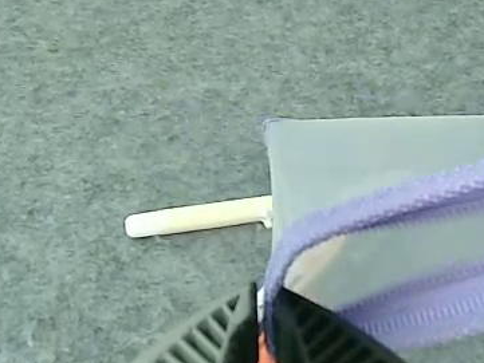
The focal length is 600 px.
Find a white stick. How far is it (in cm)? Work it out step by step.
Position in the image: (197, 217)
Opposite edges: (123, 222), (270, 211)
Apparent span = √((270 - 123)² + (222 - 211)²) = 147 px
Physical span ≈ 6.8 cm
Depth = focal length × physical span / apparent span = 600 × 6.8 / 147 = 27.8 cm
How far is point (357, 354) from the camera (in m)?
0.109
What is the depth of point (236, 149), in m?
0.323
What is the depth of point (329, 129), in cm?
33.5
